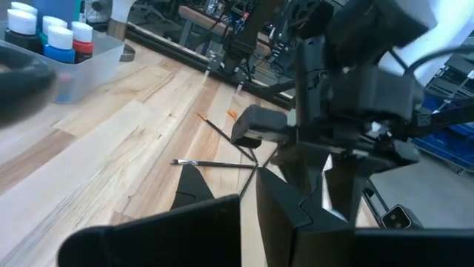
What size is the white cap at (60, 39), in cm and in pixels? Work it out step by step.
Physical size ~ 2.7 cm
Opposite edges: (60, 27), (60, 48)
Apparent size = 48 - 27 = 21 px
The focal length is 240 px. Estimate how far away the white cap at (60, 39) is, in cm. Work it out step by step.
Distance = focal length * physical size / apparent size = 240 * 2.7 / 21 = 30.9 cm
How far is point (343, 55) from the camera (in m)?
0.231
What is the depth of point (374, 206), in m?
0.477
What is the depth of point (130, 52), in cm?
57.1
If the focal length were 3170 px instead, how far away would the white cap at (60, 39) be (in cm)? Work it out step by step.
Distance = focal length * physical size / apparent size = 3170 * 2.7 / 21 = 407.6 cm
